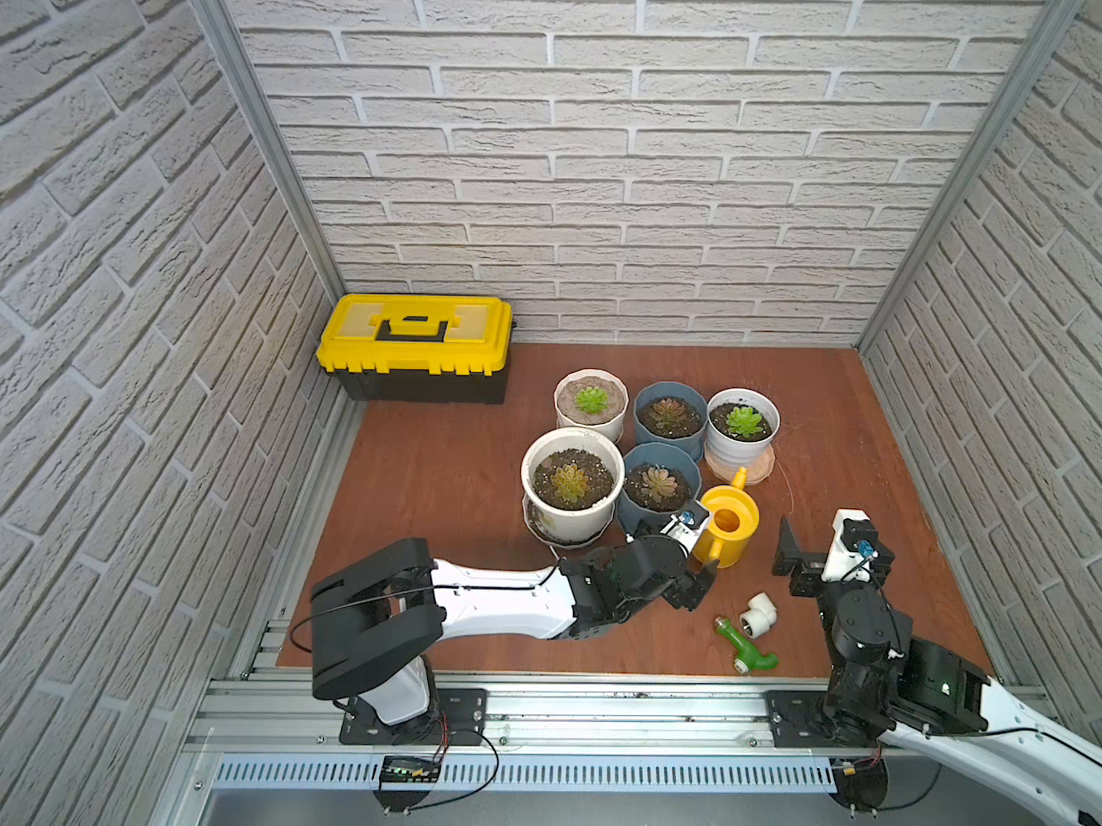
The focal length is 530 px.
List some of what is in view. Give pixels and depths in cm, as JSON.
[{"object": "green pipe fitting", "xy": [748, 660], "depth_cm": 78.6}, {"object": "white pipe elbow fitting", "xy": [761, 612], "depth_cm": 82.7}]
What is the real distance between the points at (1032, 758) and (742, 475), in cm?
47.7
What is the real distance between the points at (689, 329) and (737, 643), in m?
0.683
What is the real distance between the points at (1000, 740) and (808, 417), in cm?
66.0
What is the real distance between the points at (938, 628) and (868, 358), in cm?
63.4
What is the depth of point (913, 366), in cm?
108.5
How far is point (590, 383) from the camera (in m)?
1.021
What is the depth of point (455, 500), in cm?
97.6
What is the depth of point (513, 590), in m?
0.525
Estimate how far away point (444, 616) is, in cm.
45.4
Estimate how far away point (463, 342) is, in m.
1.001
